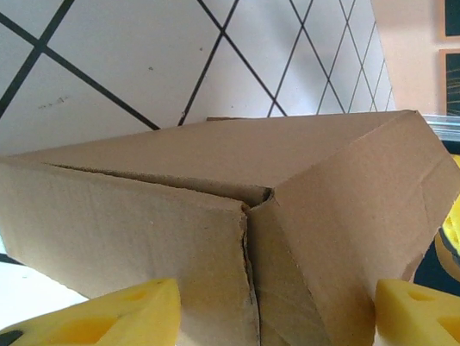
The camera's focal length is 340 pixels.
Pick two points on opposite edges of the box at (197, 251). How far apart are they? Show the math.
Physical size: about 18.6 cm
Edge pixels: (21, 261), (431, 240)
Apparent size = sqrt((431 - 21)^2 + (261 - 240)^2) = 411 px
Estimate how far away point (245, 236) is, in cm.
7.9
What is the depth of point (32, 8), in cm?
16.1
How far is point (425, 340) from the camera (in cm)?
6.4
